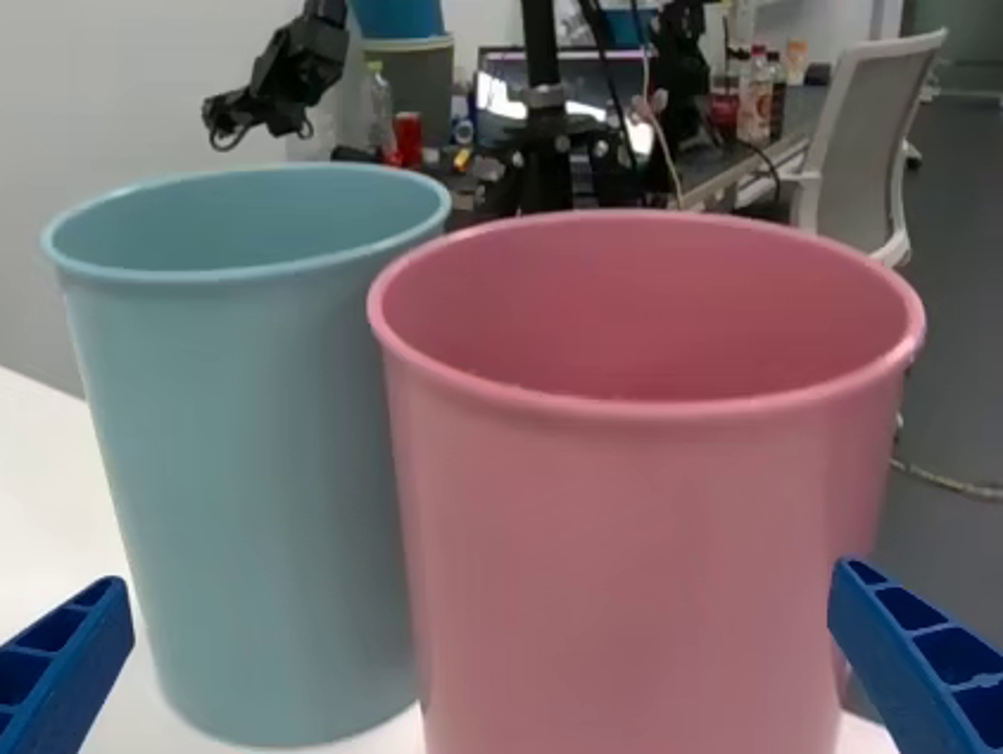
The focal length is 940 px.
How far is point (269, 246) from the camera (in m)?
0.459
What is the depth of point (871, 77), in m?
2.032
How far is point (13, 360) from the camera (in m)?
1.536
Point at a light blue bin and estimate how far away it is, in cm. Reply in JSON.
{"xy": [234, 374], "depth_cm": 33.1}
